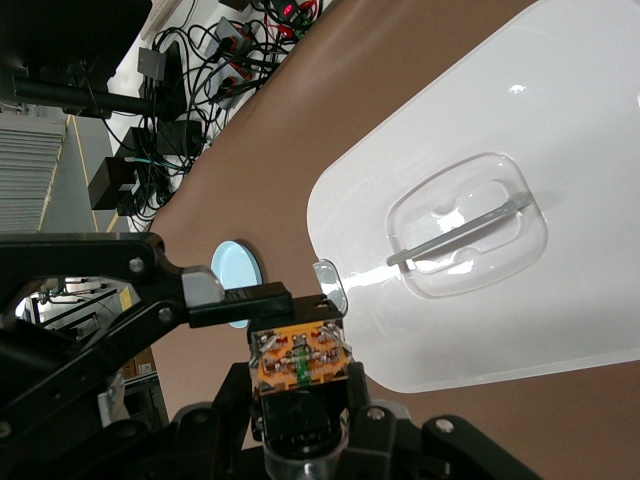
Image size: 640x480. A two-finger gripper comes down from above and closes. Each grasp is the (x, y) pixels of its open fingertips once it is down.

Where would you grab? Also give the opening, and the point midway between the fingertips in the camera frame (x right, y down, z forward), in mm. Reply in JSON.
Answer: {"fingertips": [[444, 220], [460, 255]], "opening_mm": 29, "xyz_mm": [101, -3, 301]}

